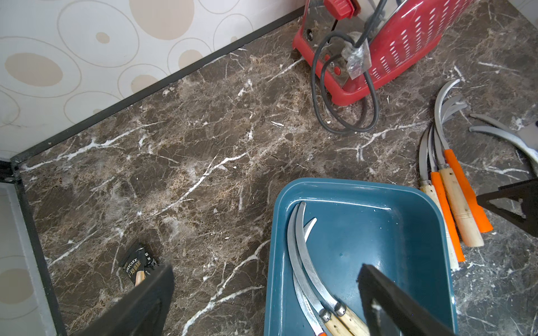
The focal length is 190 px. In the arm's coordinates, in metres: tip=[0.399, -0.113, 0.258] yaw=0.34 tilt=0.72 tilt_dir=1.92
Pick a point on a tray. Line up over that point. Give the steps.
Tray: at (378, 225)
Spot straight below the gripper: (268, 234)
Error right in the picture ≈ 0.196 m
Error up in the picture ≈ 0.014 m
Picture right, in the arm's axes = (cos(yaw), sin(yaw)) = (cos(0.34), sin(0.34)) = (0.943, 0.333)
Picture up, in the arm's axes = (-sin(yaw), cos(yaw)) = (-0.333, 0.943)
Move = error right × picture right + error up × picture up = 0.196 × (0.943, 0.333) + 0.014 × (-0.333, 0.943) = (0.180, 0.078) m
Target = tip + move = (0.399, -0.113) + (0.180, 0.078) = (0.579, -0.035) m
Distance to move = √(0.180² + 0.078²) = 0.196 m
Lined up to begin with (within 0.02 m)? 0.196 ≥ 0.02, so no
